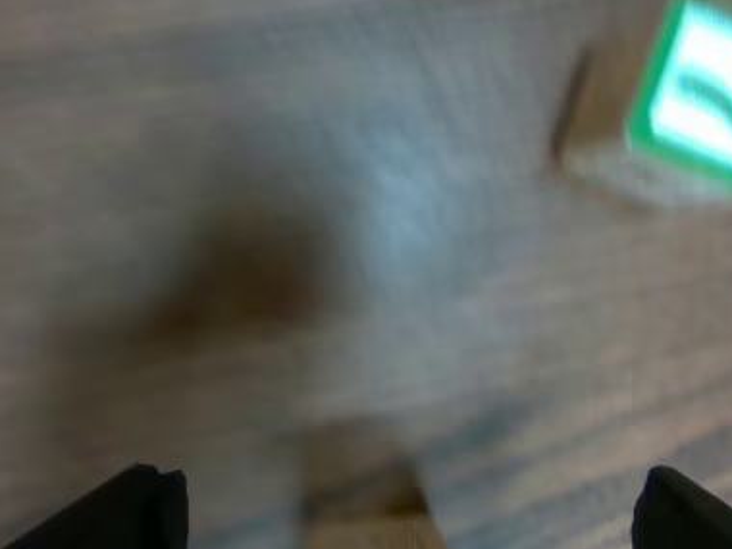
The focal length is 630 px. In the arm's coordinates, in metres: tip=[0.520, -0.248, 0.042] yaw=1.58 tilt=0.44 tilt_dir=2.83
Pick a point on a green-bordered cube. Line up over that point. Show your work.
Green-bordered cube: pixel (686, 99)
Spot straight below the gripper: (354, 424)
Gap right in the picture ≈ 0.058 m
Gap up in the picture ≈ 0.066 m
Picture right, in the arm's axes = (cos(yaw), sin(yaw)) = (cos(1.58), sin(1.58)) = (-0.009, 1.000)
Picture up, in the arm's axes = (-sin(yaw), cos(yaw)) = (-1.000, -0.009)
Move = gap right · picture right + gap up · picture up = 0.058 · (-0.009, 1.000) + 0.066 · (-1.000, -0.009) = (-0.067, 0.057) m
Target = tip + move = (0.520, -0.248) + (-0.067, 0.057) = (0.453, -0.191) m
Length of the move = √((-0.067)² + 0.057²) = 0.088 m
Lined up already (within 0.02 m)? 0.088 ≥ 0.02, so no
